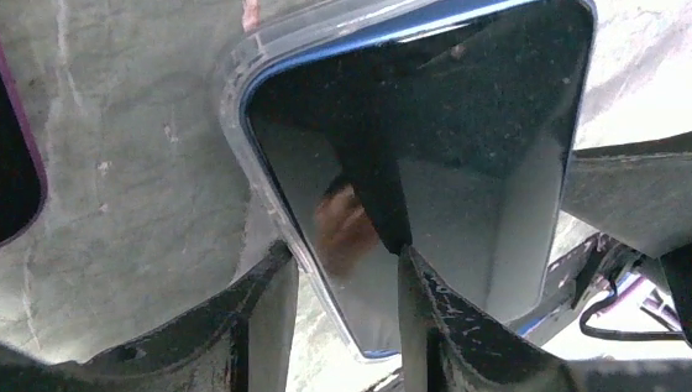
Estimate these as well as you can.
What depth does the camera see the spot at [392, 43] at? About 10.0 centimetres
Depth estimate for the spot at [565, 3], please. About 10.6 centimetres
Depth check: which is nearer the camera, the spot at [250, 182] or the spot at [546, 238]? The spot at [250, 182]
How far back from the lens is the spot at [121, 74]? About 9.3 centimetres
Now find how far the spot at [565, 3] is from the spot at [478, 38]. About 2.0 centimetres
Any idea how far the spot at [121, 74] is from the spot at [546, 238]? About 13.2 centimetres
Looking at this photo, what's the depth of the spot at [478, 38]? About 10.6 centimetres
